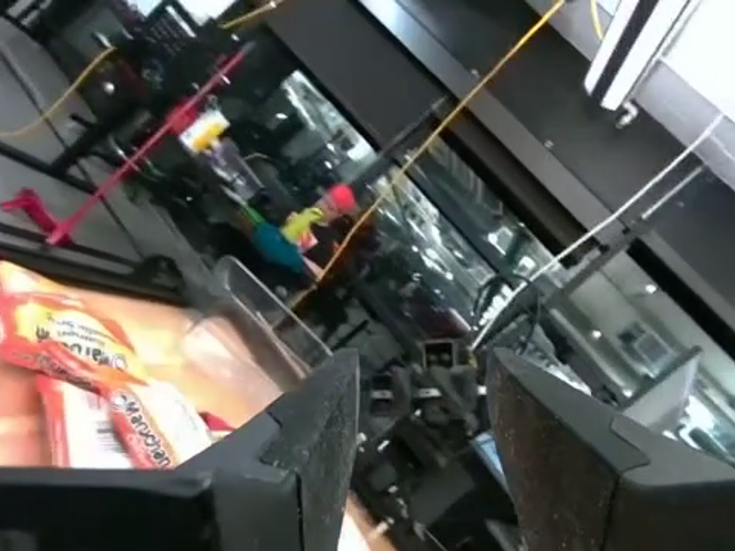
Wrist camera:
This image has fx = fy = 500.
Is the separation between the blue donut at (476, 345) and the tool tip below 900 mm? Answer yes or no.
I can't answer that: there isn't a blue donut in the photo.
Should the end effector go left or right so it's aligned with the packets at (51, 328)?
Left.
